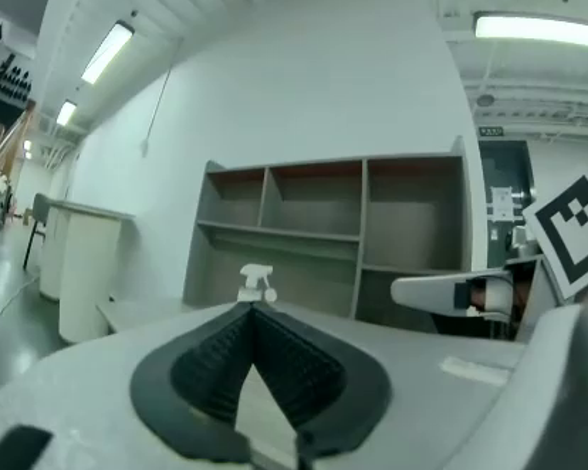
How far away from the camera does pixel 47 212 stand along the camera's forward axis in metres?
1.092

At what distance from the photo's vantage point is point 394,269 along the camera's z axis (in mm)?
507

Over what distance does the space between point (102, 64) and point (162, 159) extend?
1.530 metres

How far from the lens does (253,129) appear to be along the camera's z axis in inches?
34.95

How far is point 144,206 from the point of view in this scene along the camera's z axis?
1201 millimetres

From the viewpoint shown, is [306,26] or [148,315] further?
[306,26]

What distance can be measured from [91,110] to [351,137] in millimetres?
4383

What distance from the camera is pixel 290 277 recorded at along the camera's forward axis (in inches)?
29.41

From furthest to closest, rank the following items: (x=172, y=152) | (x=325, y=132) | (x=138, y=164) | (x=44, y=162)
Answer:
(x=44, y=162) → (x=138, y=164) → (x=172, y=152) → (x=325, y=132)

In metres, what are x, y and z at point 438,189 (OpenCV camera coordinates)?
(0.426, -0.118, 0.589)

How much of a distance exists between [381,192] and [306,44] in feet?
2.673

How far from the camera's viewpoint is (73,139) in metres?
2.849

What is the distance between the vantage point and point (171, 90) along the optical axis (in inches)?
50.50

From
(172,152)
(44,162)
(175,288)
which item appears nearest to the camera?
(175,288)

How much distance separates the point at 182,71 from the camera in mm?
1252

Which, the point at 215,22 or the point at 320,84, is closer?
the point at 320,84

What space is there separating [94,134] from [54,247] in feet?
8.595

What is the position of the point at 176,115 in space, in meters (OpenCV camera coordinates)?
(-0.786, -0.822, 1.179)

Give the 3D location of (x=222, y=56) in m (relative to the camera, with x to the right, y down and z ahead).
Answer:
(-0.424, -1.186, 1.065)

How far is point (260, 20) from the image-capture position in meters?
0.961

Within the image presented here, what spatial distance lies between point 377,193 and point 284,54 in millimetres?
842

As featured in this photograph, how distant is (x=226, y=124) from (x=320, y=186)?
24.84 inches

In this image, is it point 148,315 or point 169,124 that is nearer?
point 148,315
